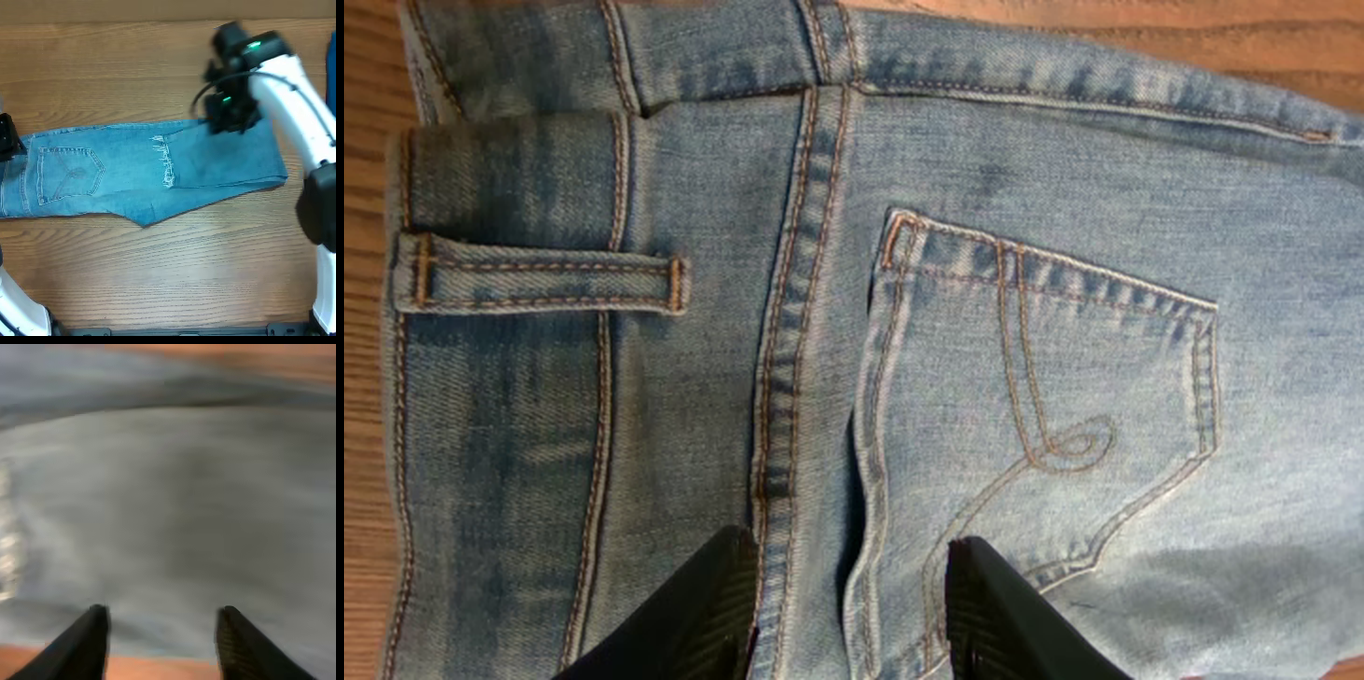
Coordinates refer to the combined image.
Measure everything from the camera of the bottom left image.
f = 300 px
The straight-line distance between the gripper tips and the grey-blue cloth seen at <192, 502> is 105 millimetres.
